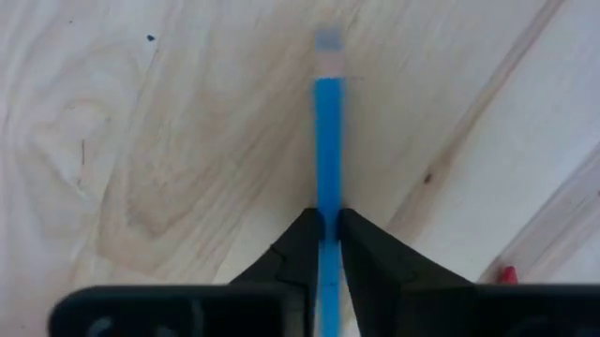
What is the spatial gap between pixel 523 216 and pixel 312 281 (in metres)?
0.089

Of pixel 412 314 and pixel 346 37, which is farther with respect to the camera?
pixel 346 37

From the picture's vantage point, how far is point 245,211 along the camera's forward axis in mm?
106

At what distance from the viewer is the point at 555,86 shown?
0.093m

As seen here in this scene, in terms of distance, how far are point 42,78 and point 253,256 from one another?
87 millimetres

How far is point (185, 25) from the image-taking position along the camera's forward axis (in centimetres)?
8.4

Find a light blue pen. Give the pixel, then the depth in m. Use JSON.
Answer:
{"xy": [327, 140], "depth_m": 0.096}

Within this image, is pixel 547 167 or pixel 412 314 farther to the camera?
pixel 547 167

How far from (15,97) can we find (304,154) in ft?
0.290

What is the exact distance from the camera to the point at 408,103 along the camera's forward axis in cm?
9.4

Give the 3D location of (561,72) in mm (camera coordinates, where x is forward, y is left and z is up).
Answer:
(92, -79, 30)

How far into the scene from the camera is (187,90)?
91 mm

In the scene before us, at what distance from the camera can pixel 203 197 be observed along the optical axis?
0.341ft

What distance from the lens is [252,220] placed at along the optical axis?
10.8cm

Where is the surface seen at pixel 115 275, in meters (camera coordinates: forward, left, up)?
(0.115, 0.071, -0.040)

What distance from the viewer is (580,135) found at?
0.326ft

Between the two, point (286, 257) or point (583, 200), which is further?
point (583, 200)

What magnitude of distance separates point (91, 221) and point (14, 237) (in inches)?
1.14
